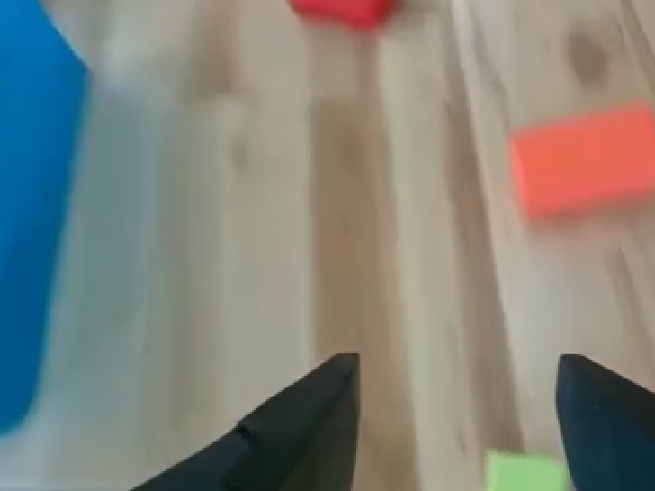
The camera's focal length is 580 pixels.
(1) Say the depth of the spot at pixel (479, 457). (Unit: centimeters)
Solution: 23.0 centimeters from the camera.
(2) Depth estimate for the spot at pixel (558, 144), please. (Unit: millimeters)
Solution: I'd say 243 millimeters.
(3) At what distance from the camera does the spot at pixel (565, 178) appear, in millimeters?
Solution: 240 millimeters or so.
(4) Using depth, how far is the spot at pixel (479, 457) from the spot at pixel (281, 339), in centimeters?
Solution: Around 10.7 centimeters.
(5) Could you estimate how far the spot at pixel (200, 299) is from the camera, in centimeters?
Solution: It's roughly 30.3 centimeters from the lens.
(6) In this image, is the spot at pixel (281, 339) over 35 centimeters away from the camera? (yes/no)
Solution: No
